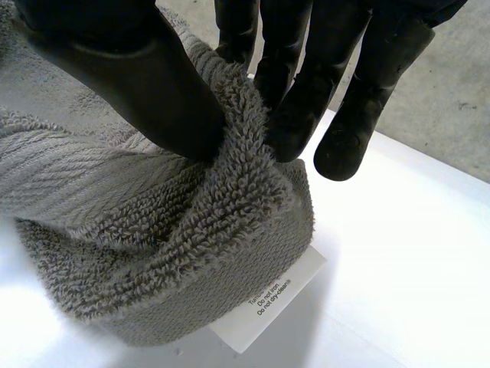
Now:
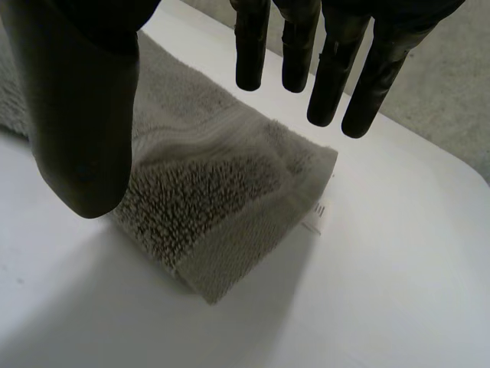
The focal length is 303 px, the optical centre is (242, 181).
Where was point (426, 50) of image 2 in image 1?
[489, 102]
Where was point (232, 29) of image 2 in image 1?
hidden
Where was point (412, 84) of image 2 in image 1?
[477, 134]
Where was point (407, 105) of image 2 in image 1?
[473, 154]
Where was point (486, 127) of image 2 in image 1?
out of view
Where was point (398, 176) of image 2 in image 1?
[480, 231]
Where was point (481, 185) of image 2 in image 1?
out of view
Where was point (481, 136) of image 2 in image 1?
out of view
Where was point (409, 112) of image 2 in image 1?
[477, 161]
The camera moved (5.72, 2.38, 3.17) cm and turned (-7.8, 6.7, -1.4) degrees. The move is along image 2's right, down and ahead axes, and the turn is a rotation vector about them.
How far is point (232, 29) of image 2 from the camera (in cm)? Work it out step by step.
Same point in image 1: hidden, so can't triangulate
Depth ~ 61.5 cm
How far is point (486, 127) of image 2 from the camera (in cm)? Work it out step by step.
Same point in image 1: out of view, so can't triangulate
Depth ~ 53.2 cm
